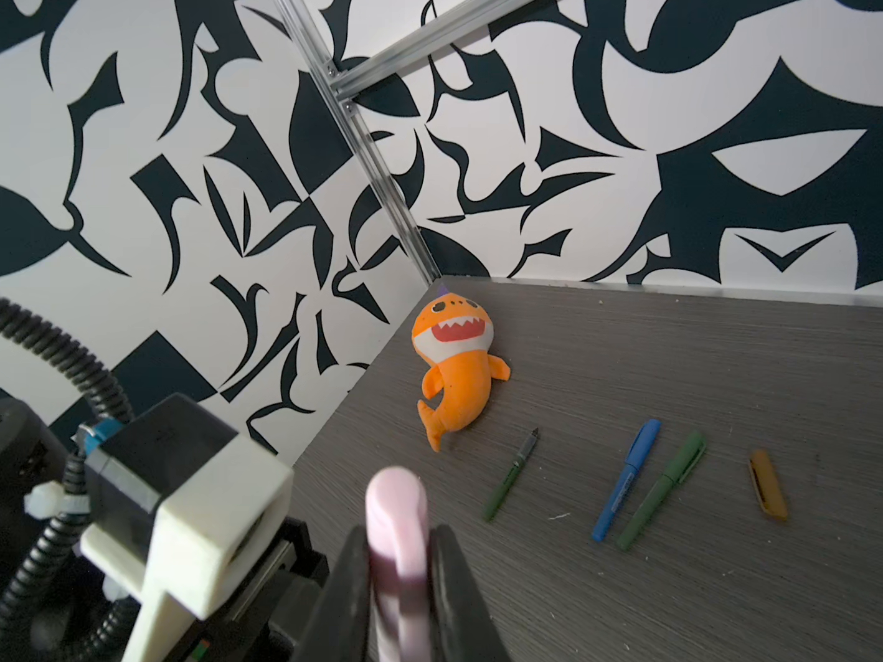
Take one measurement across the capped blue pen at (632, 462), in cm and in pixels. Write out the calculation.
True size ≈ 13.8 cm
Edges: (594, 540), (655, 419)
Size in pixels = √((655 - 594)² + (540 - 419)²) = 136 px
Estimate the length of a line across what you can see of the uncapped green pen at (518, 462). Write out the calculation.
True size ≈ 11.9 cm
Edges: (485, 519), (538, 430)
Size in pixels = √((538 - 485)² + (519 - 430)²) = 104 px
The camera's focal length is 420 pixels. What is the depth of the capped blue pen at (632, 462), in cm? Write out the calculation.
Distance from the camera = focal length × true size / size in pixels = 420 × 13.8 / 136 = 42.6 cm
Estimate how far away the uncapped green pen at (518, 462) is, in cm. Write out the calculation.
Distance from the camera = focal length × true size / size in pixels = 420 × 11.9 / 104 = 48.1 cm
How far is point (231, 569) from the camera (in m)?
0.109
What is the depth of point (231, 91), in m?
0.661
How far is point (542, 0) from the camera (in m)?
0.481
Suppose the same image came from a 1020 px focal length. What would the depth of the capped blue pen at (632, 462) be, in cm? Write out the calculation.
Distance from the camera = focal length × true size / size in pixels = 1020 × 13.8 / 136 = 103.5 cm
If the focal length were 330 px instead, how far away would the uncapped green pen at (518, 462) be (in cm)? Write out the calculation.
Distance from the camera = focal length × true size / size in pixels = 330 × 11.9 / 104 = 37.8 cm
